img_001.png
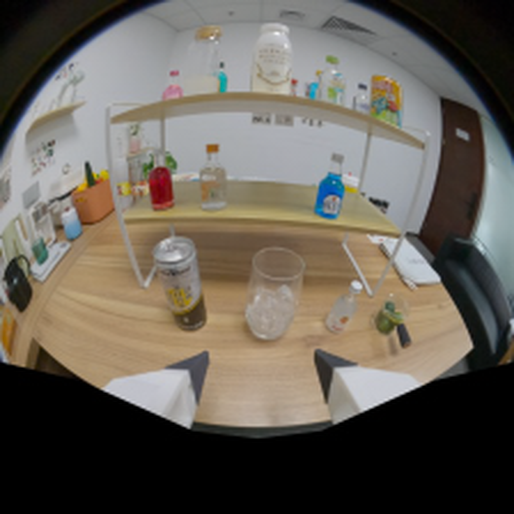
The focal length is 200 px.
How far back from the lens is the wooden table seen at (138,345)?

Roughly 25.9 centimetres.

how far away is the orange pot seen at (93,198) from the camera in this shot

Roughly 52.0 centimetres.

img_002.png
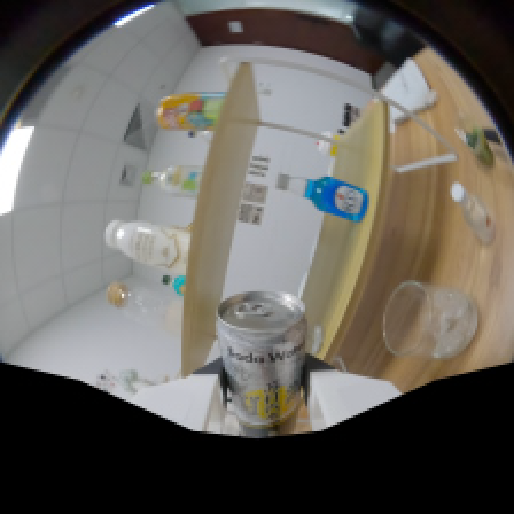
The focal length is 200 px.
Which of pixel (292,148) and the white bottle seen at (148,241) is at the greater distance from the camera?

Pixel (292,148).

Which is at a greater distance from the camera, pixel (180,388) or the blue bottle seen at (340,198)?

The blue bottle seen at (340,198).

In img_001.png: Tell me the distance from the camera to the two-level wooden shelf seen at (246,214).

Roughly 27.9 centimetres.

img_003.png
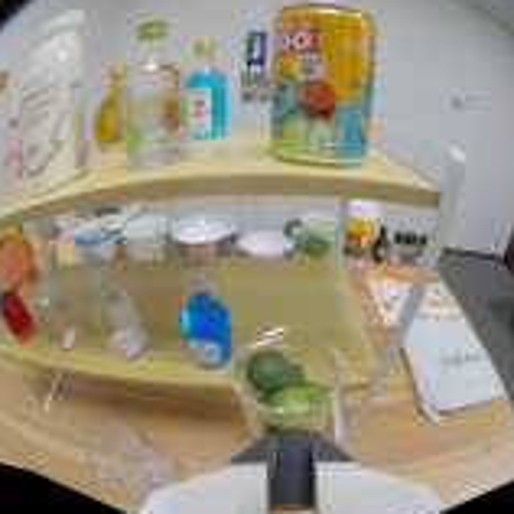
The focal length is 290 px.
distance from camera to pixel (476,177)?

Roughly 176.9 centimetres.

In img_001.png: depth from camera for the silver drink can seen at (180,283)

Roughly 23.0 centimetres.

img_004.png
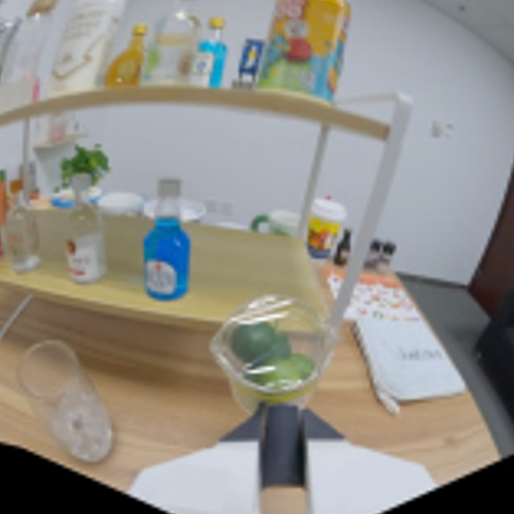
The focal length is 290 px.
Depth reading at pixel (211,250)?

Roughly 33.0 centimetres.

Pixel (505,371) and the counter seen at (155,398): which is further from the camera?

Pixel (505,371).

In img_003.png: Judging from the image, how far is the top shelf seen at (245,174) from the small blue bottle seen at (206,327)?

Roughly 12.4 centimetres.

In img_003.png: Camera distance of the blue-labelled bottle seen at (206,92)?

Roughly 20.5 centimetres.

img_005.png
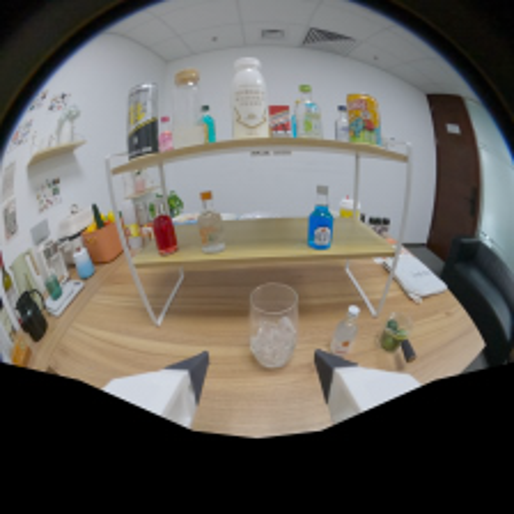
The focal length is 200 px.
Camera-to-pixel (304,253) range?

Roughly 30.2 centimetres.

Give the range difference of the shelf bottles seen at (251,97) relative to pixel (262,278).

Roughly -33.1 centimetres.

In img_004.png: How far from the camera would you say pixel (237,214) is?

Roughly 212.1 centimetres.

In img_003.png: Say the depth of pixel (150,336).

Roughly 26.6 centimetres.

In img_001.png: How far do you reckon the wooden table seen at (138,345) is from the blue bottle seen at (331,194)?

Roughly 37.7 centimetres.

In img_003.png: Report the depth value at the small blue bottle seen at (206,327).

Roughly 20.6 centimetres.

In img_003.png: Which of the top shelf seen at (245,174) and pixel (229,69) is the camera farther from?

Pixel (229,69).

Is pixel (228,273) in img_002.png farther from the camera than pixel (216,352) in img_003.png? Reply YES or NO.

YES.

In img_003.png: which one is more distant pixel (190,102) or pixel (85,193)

Pixel (190,102).

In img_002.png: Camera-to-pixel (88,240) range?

Roughly 135.2 centimetres.

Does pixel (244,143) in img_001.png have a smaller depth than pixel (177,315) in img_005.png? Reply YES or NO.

NO.

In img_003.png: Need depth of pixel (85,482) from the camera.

Roughly 23.2 centimetres.

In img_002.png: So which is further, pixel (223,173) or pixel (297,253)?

Pixel (297,253).

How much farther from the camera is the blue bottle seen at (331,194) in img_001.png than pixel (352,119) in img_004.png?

11.1 centimetres.

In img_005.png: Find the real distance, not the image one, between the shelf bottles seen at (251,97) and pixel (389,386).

Roughly 31.5 centimetres.

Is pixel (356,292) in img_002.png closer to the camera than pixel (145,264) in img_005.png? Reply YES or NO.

YES.

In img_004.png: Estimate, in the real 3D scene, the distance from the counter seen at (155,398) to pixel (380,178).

Roughly 33.6 centimetres.

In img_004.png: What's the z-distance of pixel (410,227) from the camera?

Roughly 215.2 centimetres.

